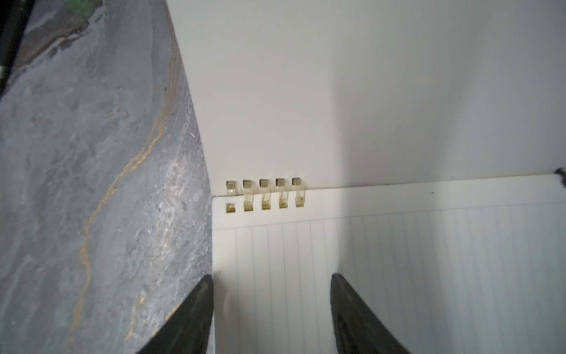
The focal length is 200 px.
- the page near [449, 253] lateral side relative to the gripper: right
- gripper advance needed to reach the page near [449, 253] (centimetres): 2.5
